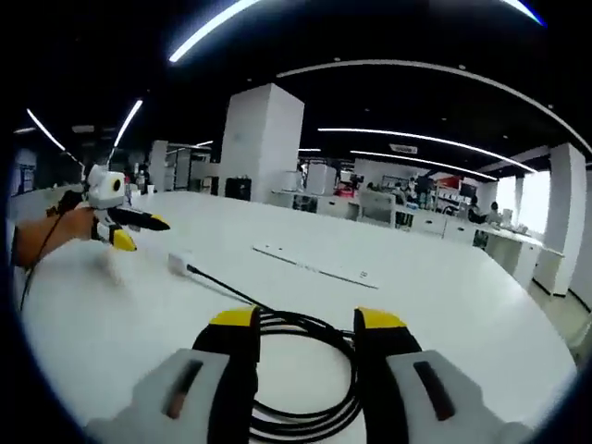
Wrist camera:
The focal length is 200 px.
The spot at pixel (x=223, y=129) sits 11.1 feet from the camera.
The spot at pixel (x=426, y=204) sits 14.8 feet from the camera.
The depth at the spot at pixel (x=313, y=311) is 0.8 feet.
The z-distance from the camera to the spot at pixel (x=259, y=181) is 9.6 feet.
In this photo, of the spot at pixel (x=271, y=141) and the spot at pixel (x=368, y=326), the one closer to the camera is the spot at pixel (x=368, y=326).
The distance between the lens and the spot at pixel (x=442, y=298) is 0.9 feet.
